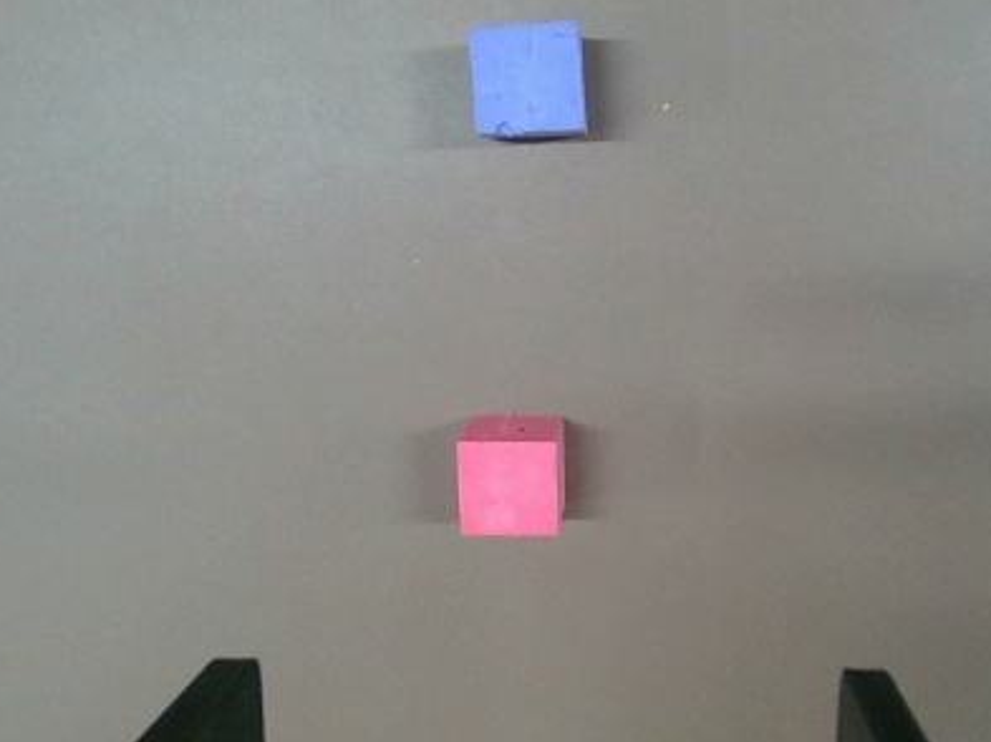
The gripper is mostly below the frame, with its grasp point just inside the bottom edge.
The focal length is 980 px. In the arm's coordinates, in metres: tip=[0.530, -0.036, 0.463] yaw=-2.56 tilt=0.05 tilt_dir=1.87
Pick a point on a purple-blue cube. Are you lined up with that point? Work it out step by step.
Purple-blue cube: pixel (523, 64)
Where the gripper would land: (607, 351)
Error right in the image: about -0.041 m
Error up in the image: about 0.171 m
Image right, in the arm's axes = (cos(yaw), sin(yaw)) = (cos(-2.56), sin(-2.56)) = (-0.836, -0.549)
Image up, in the arm's axes = (-sin(yaw), cos(yaw)) = (0.549, -0.836)
Move = error right * image right + error up * image up = -0.041 * (-0.836, -0.549) + 0.171 * (0.549, -0.836) = (0.128, -0.120) m
Target = tip + move = (0.530, -0.036) + (0.128, -0.120) = (0.658, -0.156) m
Distance to move = sqrt(0.128^2 + (-0.120)^2) = 0.175 m
Lined up (within 0.02 m)? 0.175 >= 0.02, so no
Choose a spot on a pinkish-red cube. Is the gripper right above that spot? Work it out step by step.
Pinkish-red cube: pixel (513, 455)
Where the gripper would land: (607, 351)
Error right in the image: about -0.057 m
Error up in the image: about -0.054 m
Image right, in the arm's axes = (cos(yaw), sin(yaw)) = (cos(-2.56), sin(-2.56)) = (-0.836, -0.549)
Image up, in the arm's axes = (-sin(yaw), cos(yaw)) = (0.549, -0.836)
Move = error right * image right + error up * image up = -0.057 * (-0.836, -0.549) + (-0.054) * (0.549, -0.836) = (0.018, 0.076) m
Target = tip + move = (0.530, -0.036) + (0.018, 0.076) = (0.548, 0.040) m
Distance to move = sqrt(0.018^2 + 0.076^2) = 0.078 m
Lined up (within 0.02 m)? 0.078 >= 0.02, so no
